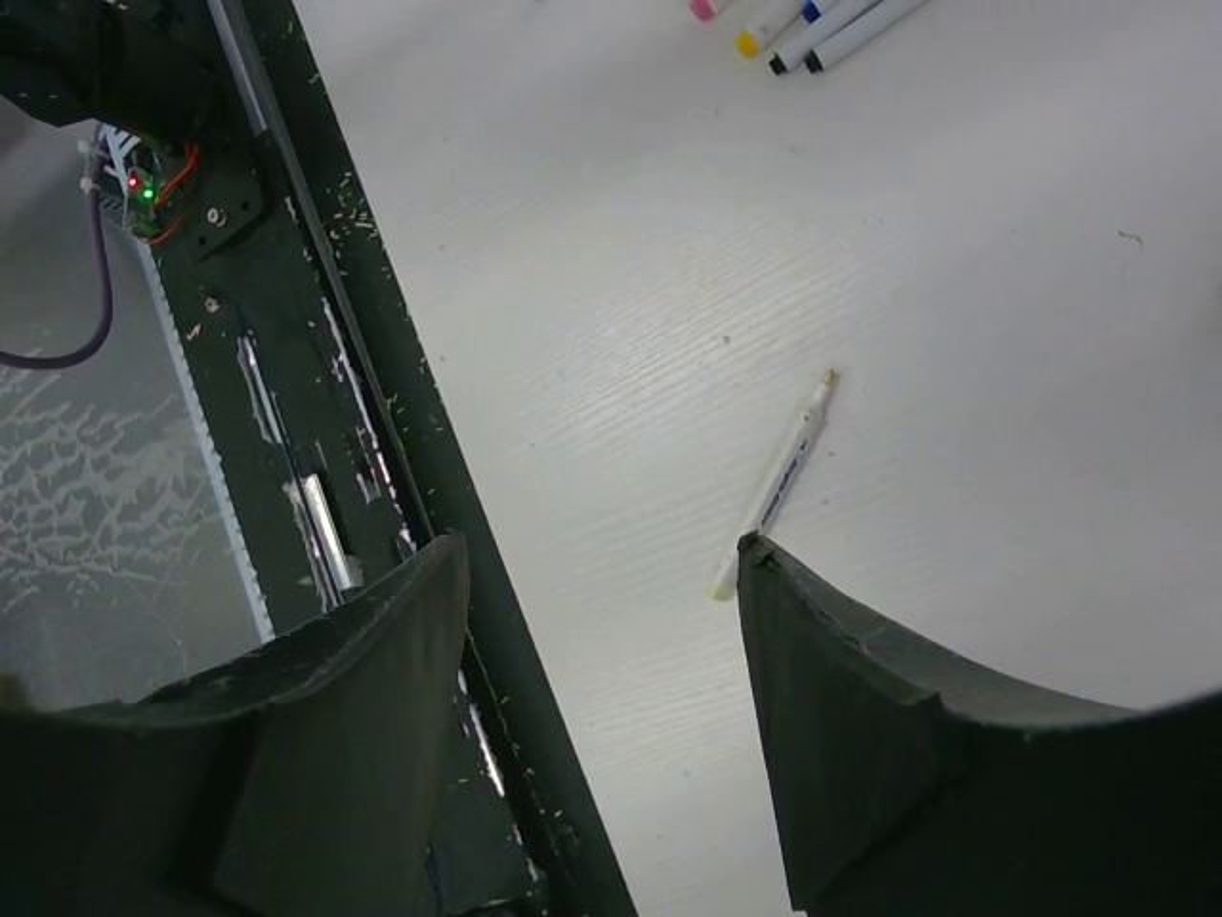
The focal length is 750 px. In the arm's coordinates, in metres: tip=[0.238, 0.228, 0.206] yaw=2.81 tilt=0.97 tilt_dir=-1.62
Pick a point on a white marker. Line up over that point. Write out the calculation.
White marker: pixel (795, 449)
Where the gripper would land: (769, 509)
Error right in the image ≈ 0.012 m
Error up in the image ≈ 0.025 m
Image right, in the arm's axes = (cos(yaw), sin(yaw)) = (cos(2.81), sin(2.81)) = (-0.946, 0.326)
Image up, in the arm's axes = (-sin(yaw), cos(yaw)) = (-0.326, -0.946)
Move = error right × image right + error up × image up = 0.012 × (-0.946, 0.326) + 0.025 × (-0.326, -0.946) = (-0.020, -0.020) m
Target = tip + move = (0.238, 0.228) + (-0.020, -0.020) = (0.218, 0.208) m
Distance to move = √((-0.020)² + (-0.020)²) = 0.028 m
Lined up before the move (within 0.02 m)? 0.028 ≥ 0.02, so no
